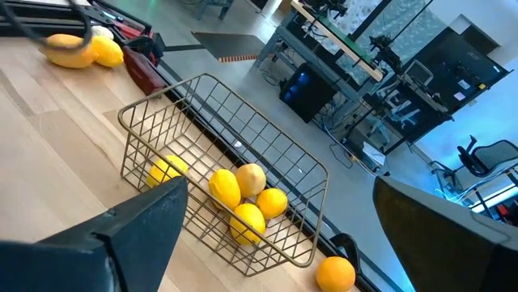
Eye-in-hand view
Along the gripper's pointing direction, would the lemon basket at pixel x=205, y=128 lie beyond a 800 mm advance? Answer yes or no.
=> no
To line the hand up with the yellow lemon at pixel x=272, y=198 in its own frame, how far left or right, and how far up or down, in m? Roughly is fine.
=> 0.01 m right and 0.19 m down
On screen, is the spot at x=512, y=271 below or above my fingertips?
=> below
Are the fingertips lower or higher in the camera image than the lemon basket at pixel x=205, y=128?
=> lower
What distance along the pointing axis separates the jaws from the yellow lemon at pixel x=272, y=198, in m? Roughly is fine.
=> roughly 0.30 m
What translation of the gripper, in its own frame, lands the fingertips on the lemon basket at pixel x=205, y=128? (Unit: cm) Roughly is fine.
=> 12 cm left, 10 cm down and 42 cm forward
